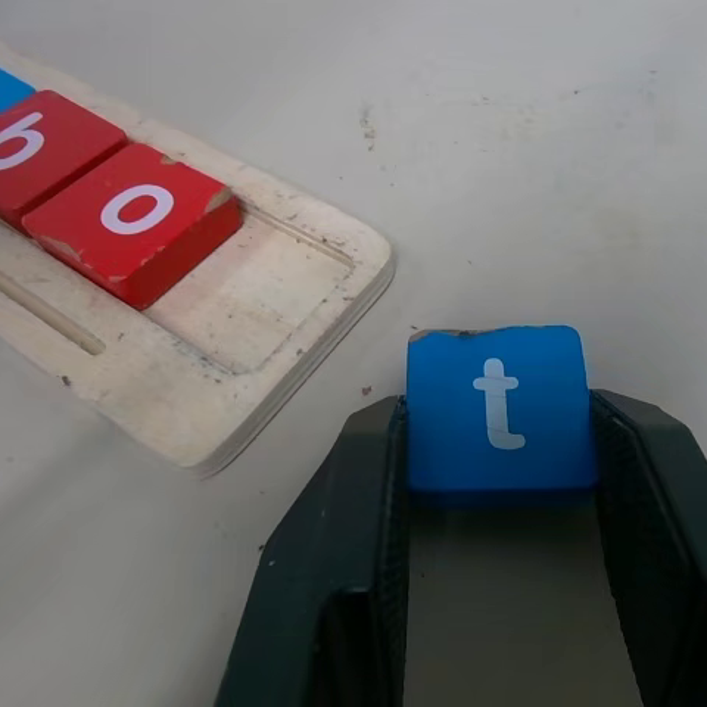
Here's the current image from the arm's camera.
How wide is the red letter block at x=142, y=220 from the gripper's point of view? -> 31 millimetres.
